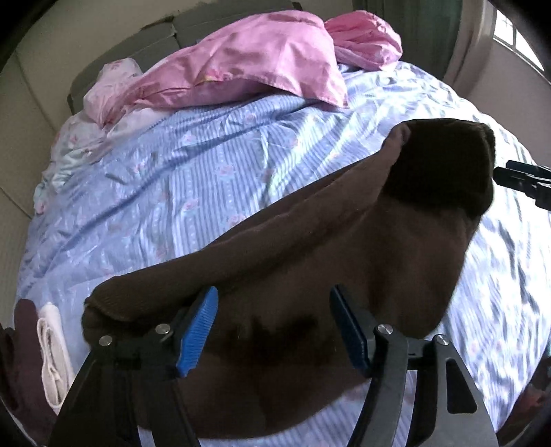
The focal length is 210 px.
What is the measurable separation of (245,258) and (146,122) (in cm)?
42.4

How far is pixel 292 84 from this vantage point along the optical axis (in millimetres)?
312

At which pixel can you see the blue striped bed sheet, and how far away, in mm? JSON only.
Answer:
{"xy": [193, 179], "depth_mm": 271}

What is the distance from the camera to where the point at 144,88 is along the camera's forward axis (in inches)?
13.22

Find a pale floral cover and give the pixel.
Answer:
(113, 89)

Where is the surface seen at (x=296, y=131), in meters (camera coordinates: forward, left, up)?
(0.285, -0.034, 0.150)

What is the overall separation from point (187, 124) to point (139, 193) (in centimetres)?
14.8

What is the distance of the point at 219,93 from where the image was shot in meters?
0.33

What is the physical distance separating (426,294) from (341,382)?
9.5 cm

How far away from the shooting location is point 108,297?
0.329ft

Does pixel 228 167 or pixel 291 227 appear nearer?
pixel 291 227

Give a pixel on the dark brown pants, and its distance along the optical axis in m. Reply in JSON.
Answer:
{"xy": [309, 261], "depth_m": 0.156}

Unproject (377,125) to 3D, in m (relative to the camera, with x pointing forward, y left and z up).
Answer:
(0.295, -0.179, 0.184)

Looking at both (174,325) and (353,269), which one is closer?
(174,325)

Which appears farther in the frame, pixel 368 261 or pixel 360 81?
pixel 360 81

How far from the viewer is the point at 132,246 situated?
0.774 ft

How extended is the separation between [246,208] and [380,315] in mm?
173

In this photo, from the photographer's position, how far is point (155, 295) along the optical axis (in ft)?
0.34

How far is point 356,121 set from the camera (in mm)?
301

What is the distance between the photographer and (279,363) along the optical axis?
0.12 m
